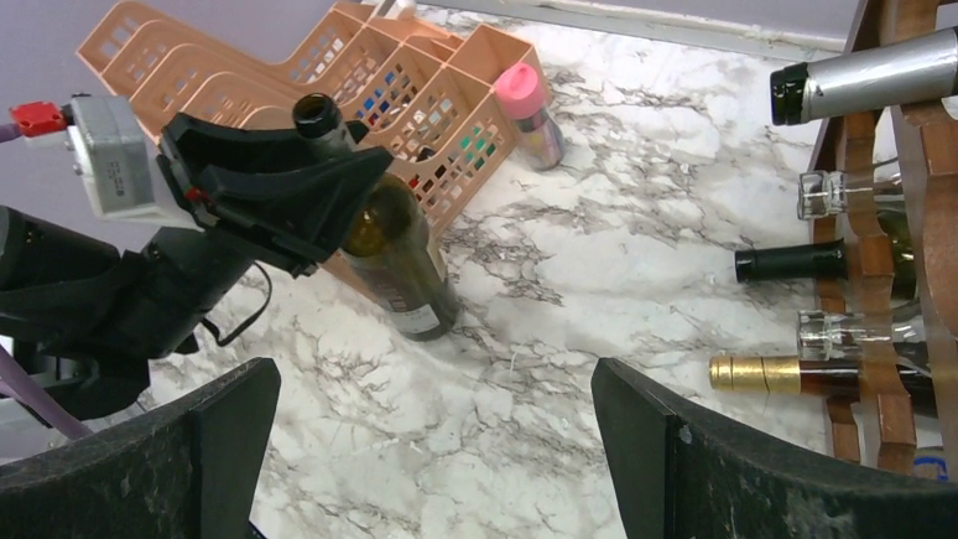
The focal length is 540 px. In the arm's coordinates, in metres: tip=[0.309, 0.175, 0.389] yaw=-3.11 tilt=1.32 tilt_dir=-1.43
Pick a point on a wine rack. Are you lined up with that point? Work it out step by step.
Wine rack: pixel (932, 135)
Where the gripper would land if lowered vertically: (617, 485)
Offset right in the image: about 0.178 m
Offset up in the image: about 0.110 m
Image right, in the arm's axes = (cos(yaw), sin(yaw)) = (cos(-3.11), sin(-3.11)) = (-1.000, -0.032)
Image up, in the arm's axes = (-sin(yaw), cos(yaw)) = (0.032, -1.000)
Move = offset right * image right + offset up * image up = 0.178 * (-1.000, -0.032) + 0.110 * (0.032, -1.000) = (-0.174, -0.116) m
Goal = tip + move = (0.309, 0.175) + (-0.174, -0.116) = (0.135, 0.059) m
Length of the move = sqrt((-0.174)^2 + (-0.116)^2) = 0.209 m
Lined up (within 0.02 m)? 0.209 >= 0.02, so no
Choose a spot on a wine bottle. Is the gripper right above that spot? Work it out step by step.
Wine bottle: pixel (739, 374)
Where the gripper would land if lowered vertically: (617, 485)
Offset right in the image: about 0.108 m
Offset up in the image: about 0.074 m
Image right, in the arm's axes = (cos(yaw), sin(yaw)) = (cos(-3.11), sin(-3.11)) = (-1.000, -0.032)
Image up, in the arm's axes = (-sin(yaw), cos(yaw)) = (0.032, -1.000)
Move = offset right * image right + offset up * image up = 0.108 * (-1.000, -0.032) + 0.074 * (0.032, -1.000) = (-0.106, -0.077) m
Goal = tip + move = (0.309, 0.175) + (-0.106, -0.077) = (0.203, 0.098) m
Length of the move = sqrt((-0.106)^2 + (-0.077)^2) = 0.131 m
Lined up (within 0.02 m)? 0.131 >= 0.02, so no
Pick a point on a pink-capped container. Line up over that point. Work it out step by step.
Pink-capped container: pixel (520, 92)
Where the gripper would land if lowered vertically: (617, 485)
Offset right in the image: about -0.029 m
Offset up in the image: about 0.338 m
Image right, in the arm's axes = (cos(yaw), sin(yaw)) = (cos(-3.11), sin(-3.11)) = (-1.000, -0.032)
Image up, in the arm's axes = (-sin(yaw), cos(yaw)) = (0.032, -1.000)
Move = offset right * image right + offset up * image up = -0.029 * (-1.000, -0.032) + 0.338 * (0.032, -1.000) = (0.040, -0.337) m
Goal = tip + move = (0.309, 0.175) + (0.040, -0.337) = (0.349, -0.162) m
Length of the move = sqrt(0.040^2 + (-0.337)^2) = 0.339 m
Lined up already (within 0.02 m)? 0.339 >= 0.02, so no
